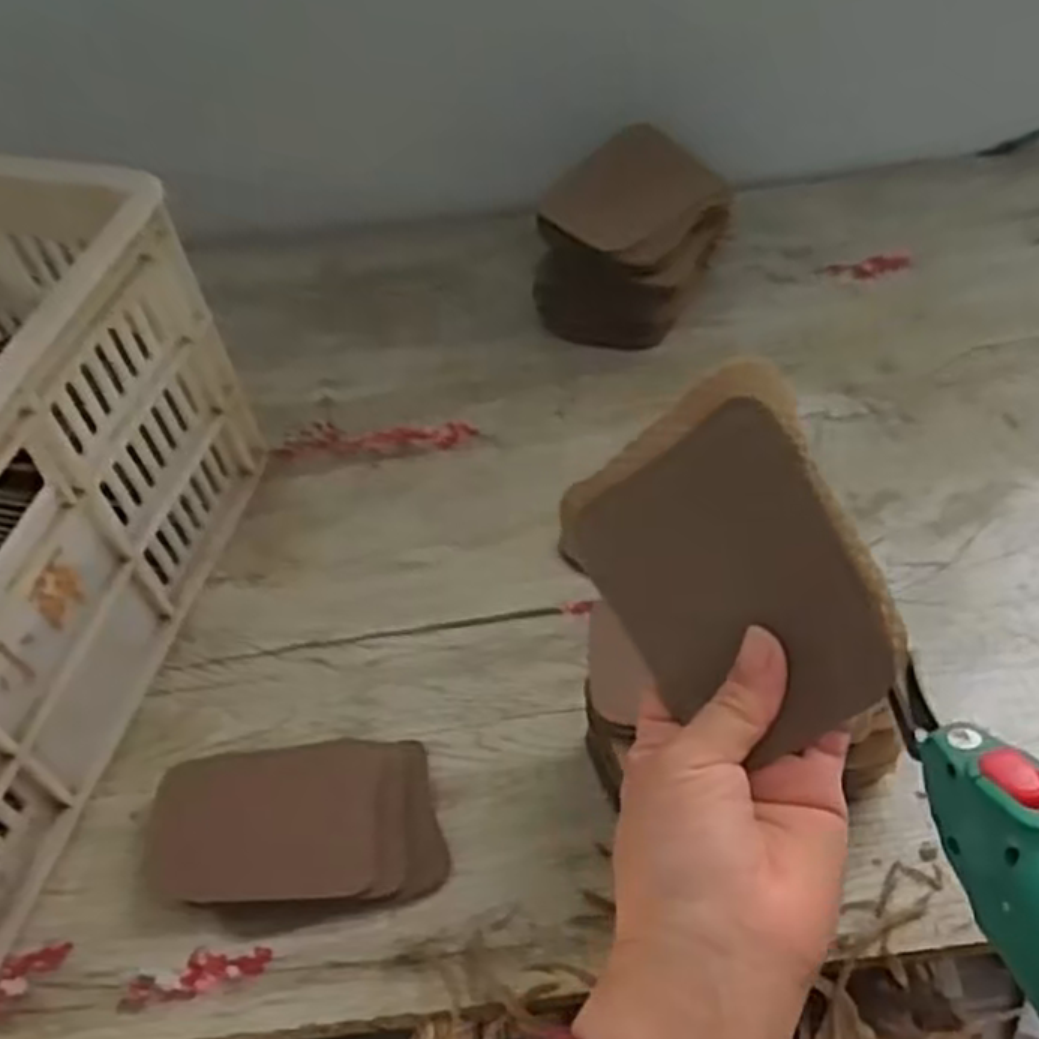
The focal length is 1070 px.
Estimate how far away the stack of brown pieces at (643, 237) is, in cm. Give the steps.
Edges: (634, 123), (634, 350)
True size ≈ 14.9 cm
Apparent size = 350 - 123 = 227 px
Depth = focal length · true size / apparent size = 1070 · 14.9 / 227 = 70.2 cm
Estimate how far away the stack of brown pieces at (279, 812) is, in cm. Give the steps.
Edges: (145, 829), (441, 825)
True size ≈ 14.2 cm
Apparent size = √((441 - 145)² + (829 - 825)²) = 296 px
Depth = focal length · true size / apparent size = 1070 · 14.2 / 296 = 51.3 cm
